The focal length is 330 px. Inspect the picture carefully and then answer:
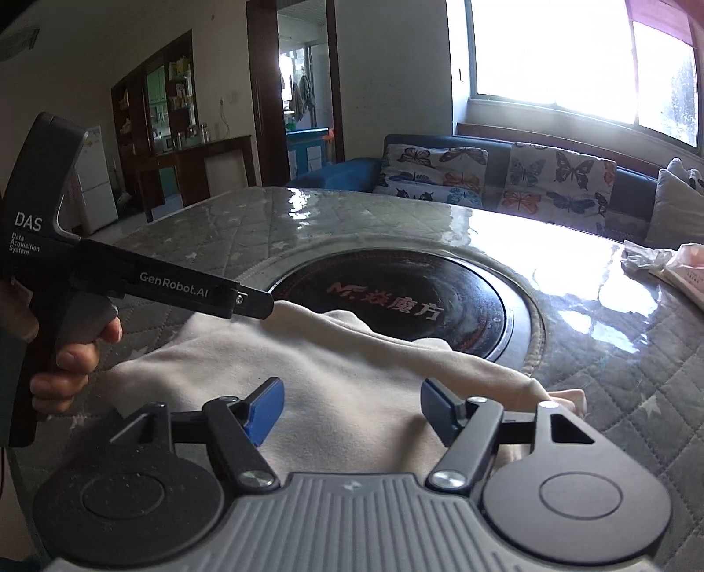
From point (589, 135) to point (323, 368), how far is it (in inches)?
102.82

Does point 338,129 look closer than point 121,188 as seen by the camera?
Yes

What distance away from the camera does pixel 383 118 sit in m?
1.914

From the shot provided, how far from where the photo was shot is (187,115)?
9.492 feet

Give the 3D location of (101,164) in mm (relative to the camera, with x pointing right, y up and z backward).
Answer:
(-3372, 1884, -3130)

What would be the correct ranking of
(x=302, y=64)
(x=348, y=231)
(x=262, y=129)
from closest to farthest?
(x=348, y=231)
(x=262, y=129)
(x=302, y=64)

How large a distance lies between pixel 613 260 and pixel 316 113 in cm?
436.6

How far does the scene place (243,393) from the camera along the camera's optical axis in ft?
0.575

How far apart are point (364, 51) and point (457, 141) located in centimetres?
91.9

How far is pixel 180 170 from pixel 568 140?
2.878 meters

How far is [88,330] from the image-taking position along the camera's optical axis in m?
0.134

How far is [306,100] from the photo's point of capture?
3646mm

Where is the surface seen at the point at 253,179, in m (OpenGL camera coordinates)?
(-0.889, 1.134, -2.711)

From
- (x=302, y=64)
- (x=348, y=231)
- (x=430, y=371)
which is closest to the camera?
(x=430, y=371)

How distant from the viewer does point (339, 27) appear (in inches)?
65.23

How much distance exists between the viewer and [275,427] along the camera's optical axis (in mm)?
159

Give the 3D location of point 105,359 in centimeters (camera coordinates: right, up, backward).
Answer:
(-23.0, -5.1, -23.8)

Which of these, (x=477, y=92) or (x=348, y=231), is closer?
(x=348, y=231)

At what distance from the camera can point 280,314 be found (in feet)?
0.800

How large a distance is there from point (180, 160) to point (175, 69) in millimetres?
1675

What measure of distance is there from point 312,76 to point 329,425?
4624 millimetres

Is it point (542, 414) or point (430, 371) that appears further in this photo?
point (430, 371)

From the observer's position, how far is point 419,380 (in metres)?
0.186
